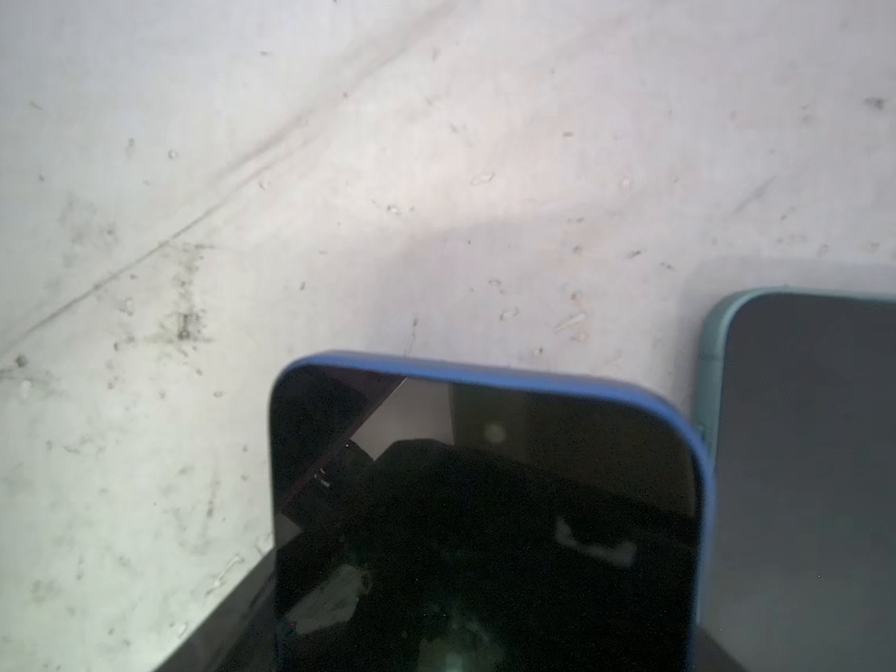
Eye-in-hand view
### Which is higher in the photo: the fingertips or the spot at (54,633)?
The fingertips are higher in the photo.

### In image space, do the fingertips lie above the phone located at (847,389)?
No.

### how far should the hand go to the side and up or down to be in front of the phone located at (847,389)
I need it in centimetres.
9.1 centimetres right and 3.9 centimetres up, roughly.

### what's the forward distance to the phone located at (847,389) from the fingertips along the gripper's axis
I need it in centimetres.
Close to 0.9 centimetres.

